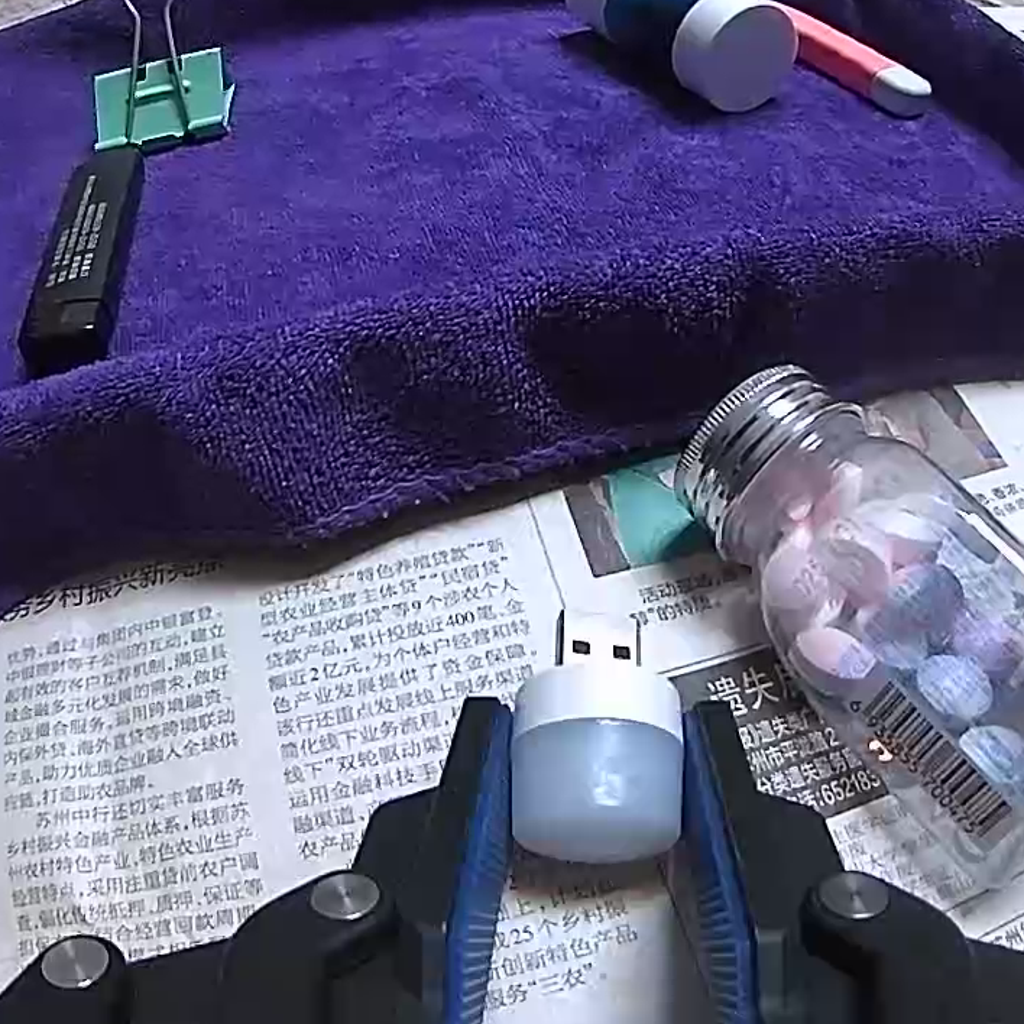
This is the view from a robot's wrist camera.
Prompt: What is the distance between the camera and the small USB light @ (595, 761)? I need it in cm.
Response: 10.5 centimeters

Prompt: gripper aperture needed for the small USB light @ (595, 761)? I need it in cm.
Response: 2.1 centimeters

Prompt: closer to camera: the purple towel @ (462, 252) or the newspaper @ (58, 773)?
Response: the newspaper

